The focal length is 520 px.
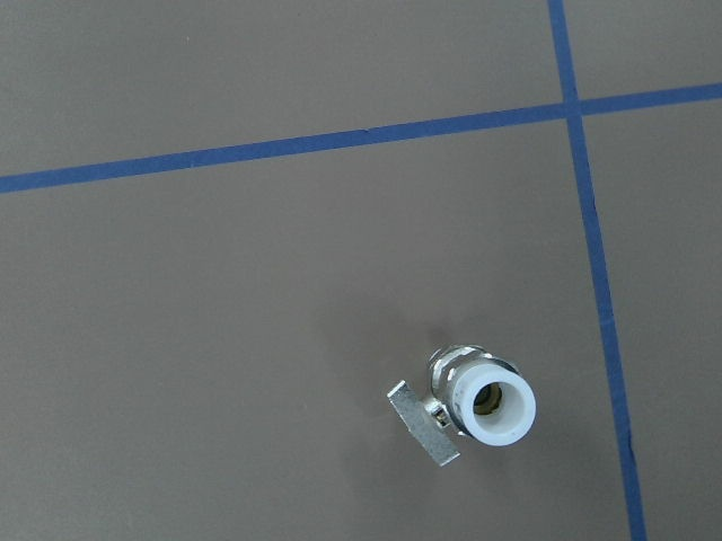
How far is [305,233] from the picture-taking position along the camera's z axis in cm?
32.6

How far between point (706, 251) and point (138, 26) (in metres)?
0.388

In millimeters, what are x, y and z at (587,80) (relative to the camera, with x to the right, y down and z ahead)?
(146, -124, 337)

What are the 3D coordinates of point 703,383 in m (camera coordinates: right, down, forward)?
(0.219, 0.071, 0.334)

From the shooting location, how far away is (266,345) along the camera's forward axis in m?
0.322

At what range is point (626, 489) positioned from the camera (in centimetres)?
32.9

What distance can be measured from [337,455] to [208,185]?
0.185 meters

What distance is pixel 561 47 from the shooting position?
337 mm

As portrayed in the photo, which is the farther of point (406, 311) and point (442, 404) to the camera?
point (406, 311)

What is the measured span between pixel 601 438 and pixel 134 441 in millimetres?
289

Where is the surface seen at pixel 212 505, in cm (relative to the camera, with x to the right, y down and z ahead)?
(-9.0, 14.2, 31.8)

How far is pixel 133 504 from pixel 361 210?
0.227 meters

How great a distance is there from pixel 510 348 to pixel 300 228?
0.498 ft

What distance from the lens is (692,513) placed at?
1.086 feet

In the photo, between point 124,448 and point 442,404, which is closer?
point 442,404

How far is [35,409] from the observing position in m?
0.315

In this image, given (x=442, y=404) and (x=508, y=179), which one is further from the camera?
(x=508, y=179)

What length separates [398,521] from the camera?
1.059ft

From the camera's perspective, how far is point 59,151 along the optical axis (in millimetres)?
320

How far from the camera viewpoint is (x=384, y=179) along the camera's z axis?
0.329m

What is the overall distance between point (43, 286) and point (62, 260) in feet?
0.064
